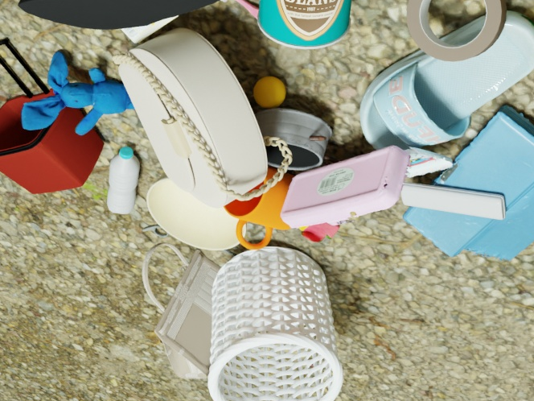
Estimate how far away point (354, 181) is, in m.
0.85
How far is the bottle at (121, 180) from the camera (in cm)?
112.2
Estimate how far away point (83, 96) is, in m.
0.95
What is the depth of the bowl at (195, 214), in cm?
106.5
